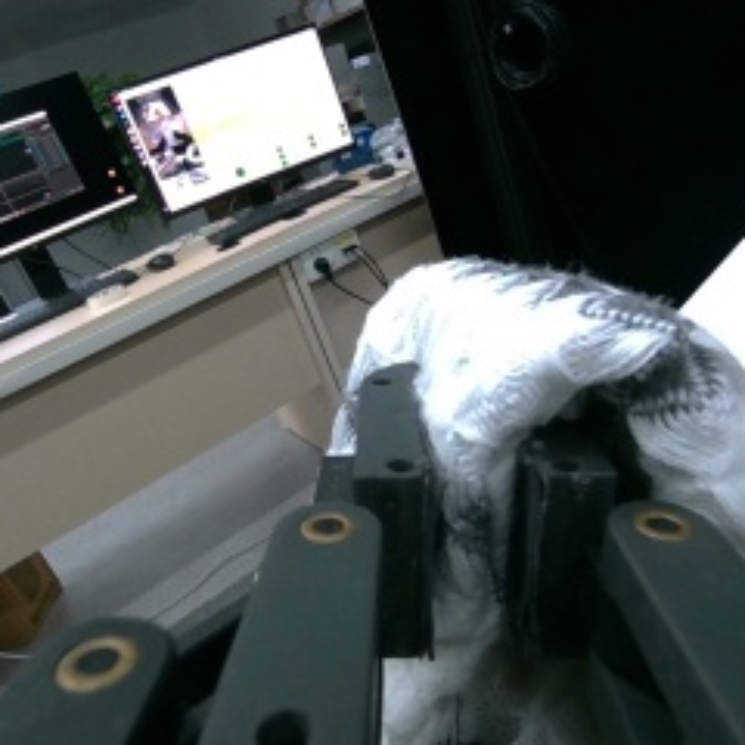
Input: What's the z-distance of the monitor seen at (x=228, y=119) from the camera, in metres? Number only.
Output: 1.877
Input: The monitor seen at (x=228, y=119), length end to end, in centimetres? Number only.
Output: 58.9
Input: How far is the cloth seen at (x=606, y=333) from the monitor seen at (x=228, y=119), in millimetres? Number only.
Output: 1995
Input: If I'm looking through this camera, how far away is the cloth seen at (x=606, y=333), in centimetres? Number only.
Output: 8.0
